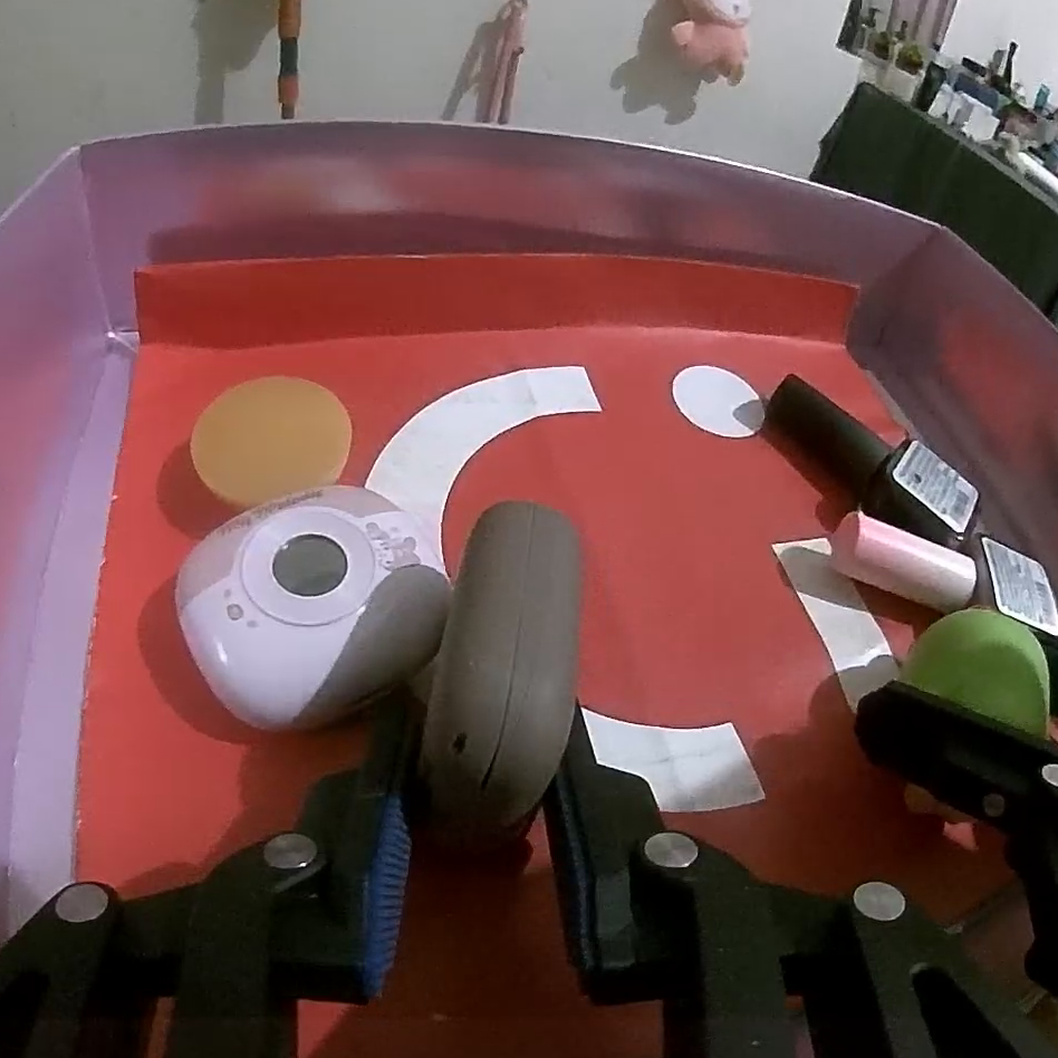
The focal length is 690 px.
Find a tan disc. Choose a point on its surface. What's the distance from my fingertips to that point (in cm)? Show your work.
Where the fingertips would meet: at (473, 723), depth ~ 13.1 cm
Tan disc: at (272, 436), depth ~ 15.0 cm
Forward = object depth - fingertip depth = 15.0 - 13.1 = 1.9 cm
Right of the fingertips ~ -4.5 cm
Down from the fingertips ~ -5.9 cm
Straight-line distance = sqrt(forward**2 + right**2 + down**2) = sqrt(1.9**2 + (-4.5)**2 + (-5.9)**2) = 7.7 cm
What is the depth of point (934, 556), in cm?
15.4
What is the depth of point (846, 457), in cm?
18.6
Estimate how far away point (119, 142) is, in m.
0.146
